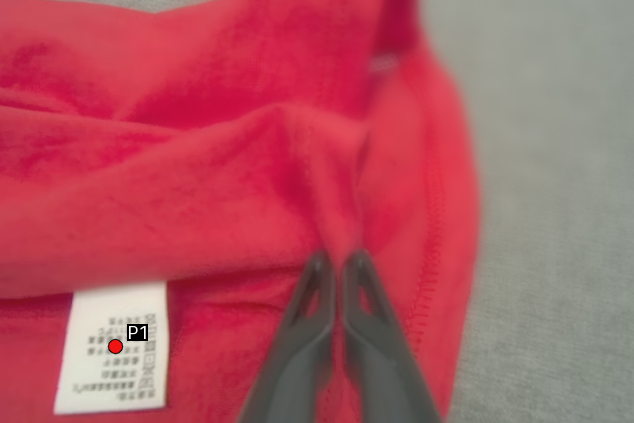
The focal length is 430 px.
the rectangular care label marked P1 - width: 0.027 m
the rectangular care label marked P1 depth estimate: 0.104 m
